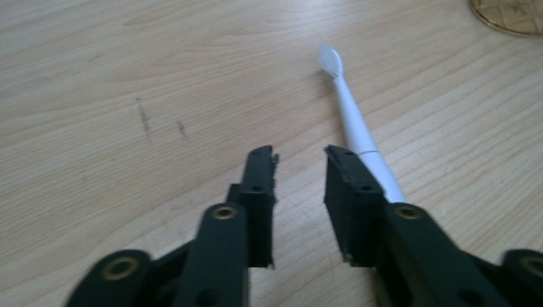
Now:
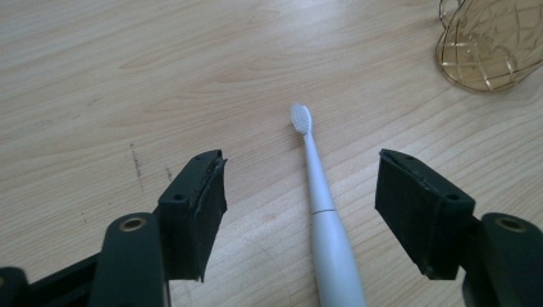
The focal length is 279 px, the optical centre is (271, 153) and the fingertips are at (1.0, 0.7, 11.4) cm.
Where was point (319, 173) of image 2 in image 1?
[356, 115]
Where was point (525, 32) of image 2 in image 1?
out of view
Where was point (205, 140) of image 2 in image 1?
[221, 91]
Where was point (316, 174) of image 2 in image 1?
[353, 116]
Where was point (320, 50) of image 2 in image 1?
[342, 2]
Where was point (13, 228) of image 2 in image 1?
[0, 189]
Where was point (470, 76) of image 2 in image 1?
[513, 16]
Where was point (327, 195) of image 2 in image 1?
[369, 138]
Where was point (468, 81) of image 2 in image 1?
[511, 22]
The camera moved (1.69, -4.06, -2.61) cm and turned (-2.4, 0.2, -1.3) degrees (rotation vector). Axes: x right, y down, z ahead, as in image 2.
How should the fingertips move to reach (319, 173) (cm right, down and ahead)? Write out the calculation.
Same point in image 1: (356, 115)
Lens distortion: small
With the camera's turn undone = (356, 115) rotated by (2.4, -0.2, 1.3) degrees = (356, 105)
Shift in y = 105 - 173 = -68 px
Pixels from centre = 105 - 153 = -48 px
Depth = (focal length * move down - pixels from centre * move ahead) / shift = (279 * (-4.06) - (-48) * (-2.61)) / (-68) = (-1132.74 - 125.28) / (-68) = -1258.02 / (-68) = 18.5 cm
Right of the camera = (x - centre x) * depth / focal length = (319 - 271) * 18.5 / 279 = 3.2 cm
Down from the camera = (y - centre y) * depth / focal length = (173 - 153) * 18.5 / 279 = 1.3 cm
From the fingertips = (right, down, depth) - fingertips = (3.2, 1.3, 18.5) - (1.0, 0.7, 11.4) = (2.2, 0.6, 7.1) cm
Would the fingertips close on that exact spot? no
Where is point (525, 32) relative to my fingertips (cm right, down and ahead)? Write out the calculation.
Same point in image 1: out of view, so can't triangulate
Depth by eye ≈ 17.8 cm
Right of the camera = (x - centre x) * depth / focal length = (525 - 271) * 17.8 / 279 = 16.2 cm
Down from the camera = (y - centre y) * depth / focal length = (32 - 153) * 17.8 / 279 = -7.7 cm
From the fingertips = (right, down, depth) - fingertips = (16.2, -7.7, 17.8) - (1.0, 0.7, 11.4) = (15.2, -8.4, 6.4) cm
Would the fingertips close on that exact spot? no
